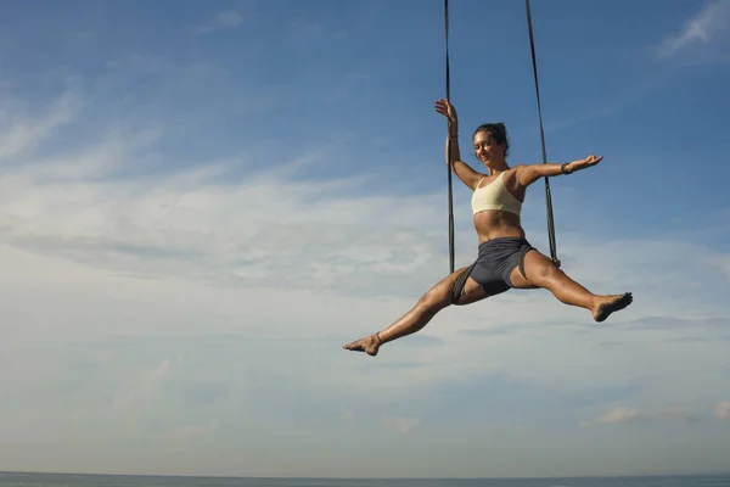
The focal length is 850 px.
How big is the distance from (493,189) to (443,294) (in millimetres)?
1067

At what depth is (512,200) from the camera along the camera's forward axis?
7.75 meters

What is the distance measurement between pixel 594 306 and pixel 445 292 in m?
1.70

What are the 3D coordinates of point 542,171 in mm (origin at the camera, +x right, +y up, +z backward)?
(1524, 623, -7316)

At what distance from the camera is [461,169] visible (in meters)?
8.27

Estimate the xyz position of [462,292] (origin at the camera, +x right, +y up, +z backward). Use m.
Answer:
(0.90, -0.45, -7.80)

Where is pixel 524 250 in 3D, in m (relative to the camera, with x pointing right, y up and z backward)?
(1.40, -0.06, -7.46)

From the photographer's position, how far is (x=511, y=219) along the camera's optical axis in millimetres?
7762

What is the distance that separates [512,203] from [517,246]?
0.42 m

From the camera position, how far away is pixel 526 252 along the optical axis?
7426 mm

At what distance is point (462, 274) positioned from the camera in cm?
787

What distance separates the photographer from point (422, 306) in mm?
7957

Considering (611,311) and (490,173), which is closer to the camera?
(611,311)

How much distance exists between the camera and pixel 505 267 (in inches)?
296

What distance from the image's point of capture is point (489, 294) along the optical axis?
25.5 ft

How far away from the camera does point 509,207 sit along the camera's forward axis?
7.74 metres

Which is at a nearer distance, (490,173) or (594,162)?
(594,162)

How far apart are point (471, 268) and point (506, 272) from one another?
44cm

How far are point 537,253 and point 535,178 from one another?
67 cm

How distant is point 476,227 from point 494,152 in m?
0.72
